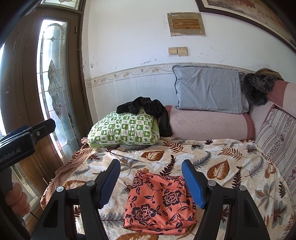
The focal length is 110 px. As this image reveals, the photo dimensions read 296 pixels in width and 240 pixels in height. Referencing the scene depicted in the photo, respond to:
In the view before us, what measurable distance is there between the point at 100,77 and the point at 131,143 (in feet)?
2.865

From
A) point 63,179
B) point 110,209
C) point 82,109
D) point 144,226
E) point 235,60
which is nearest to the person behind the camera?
point 144,226

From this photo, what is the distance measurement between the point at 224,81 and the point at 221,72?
0.262 ft

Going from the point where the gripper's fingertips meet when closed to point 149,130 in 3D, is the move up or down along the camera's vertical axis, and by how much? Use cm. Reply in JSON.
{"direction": "up", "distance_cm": 3.6}

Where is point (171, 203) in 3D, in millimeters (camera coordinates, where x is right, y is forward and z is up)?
(73, 323, -249)

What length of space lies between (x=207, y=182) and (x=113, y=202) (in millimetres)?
433

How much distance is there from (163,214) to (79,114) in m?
1.200

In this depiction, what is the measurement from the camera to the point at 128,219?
271 mm

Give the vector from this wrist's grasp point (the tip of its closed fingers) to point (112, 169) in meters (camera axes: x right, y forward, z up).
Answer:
(-0.037, -0.030, 0.000)

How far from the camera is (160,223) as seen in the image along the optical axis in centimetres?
25.9

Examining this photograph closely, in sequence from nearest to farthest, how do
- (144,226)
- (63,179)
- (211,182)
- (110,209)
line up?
1. (211,182)
2. (144,226)
3. (110,209)
4. (63,179)

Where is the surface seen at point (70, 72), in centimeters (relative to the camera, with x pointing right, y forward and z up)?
(-82.3, 84.5, 59.9)

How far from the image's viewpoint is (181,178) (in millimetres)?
430

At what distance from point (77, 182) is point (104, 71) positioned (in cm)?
108.5

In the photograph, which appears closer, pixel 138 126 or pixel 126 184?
pixel 126 184

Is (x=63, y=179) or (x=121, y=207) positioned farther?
(x=63, y=179)

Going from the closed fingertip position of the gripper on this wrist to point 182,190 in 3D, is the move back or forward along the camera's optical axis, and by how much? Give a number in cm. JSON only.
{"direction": "forward", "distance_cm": 22.8}

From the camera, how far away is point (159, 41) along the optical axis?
0.783 meters

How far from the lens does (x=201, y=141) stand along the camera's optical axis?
72.8 cm

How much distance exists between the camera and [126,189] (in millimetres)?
446

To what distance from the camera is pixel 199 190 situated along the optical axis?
0.237 feet

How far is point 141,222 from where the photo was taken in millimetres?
262

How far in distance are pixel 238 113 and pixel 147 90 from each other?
83.3 centimetres

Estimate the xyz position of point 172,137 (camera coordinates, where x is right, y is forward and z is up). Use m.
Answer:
(0.156, 0.776, -0.054)

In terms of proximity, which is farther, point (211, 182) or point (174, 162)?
point (174, 162)

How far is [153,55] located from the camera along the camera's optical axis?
85.9cm

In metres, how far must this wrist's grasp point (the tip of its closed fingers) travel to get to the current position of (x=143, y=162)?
0.512
